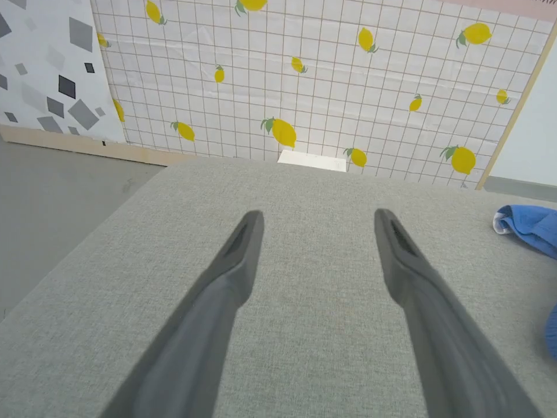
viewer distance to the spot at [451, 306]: 2.8 inches
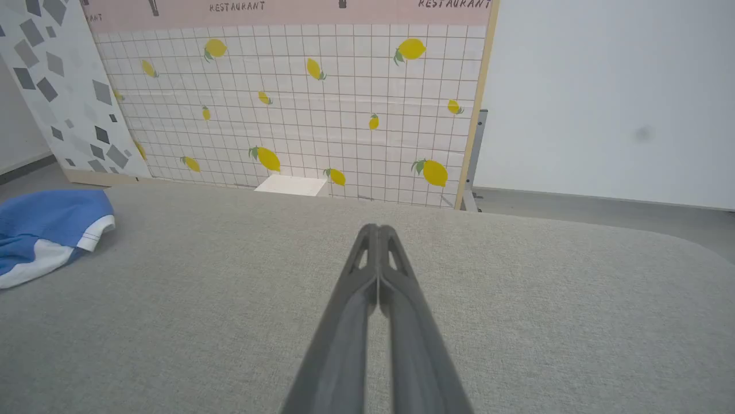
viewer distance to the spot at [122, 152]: 45.2 inches
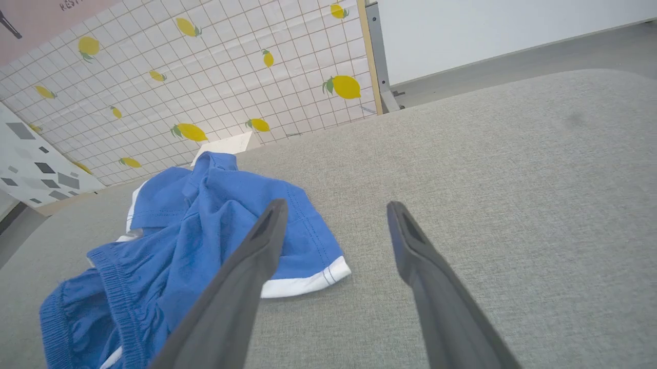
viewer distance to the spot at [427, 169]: 10.3 inches
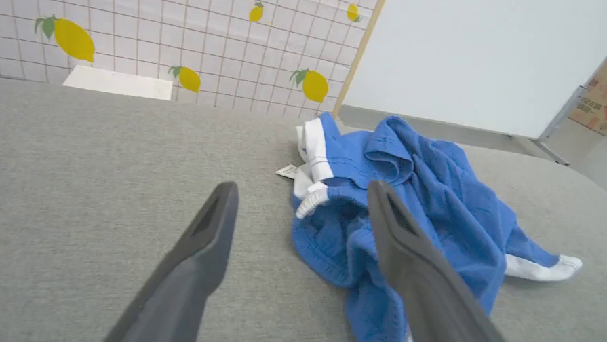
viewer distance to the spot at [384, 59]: 45.1 inches
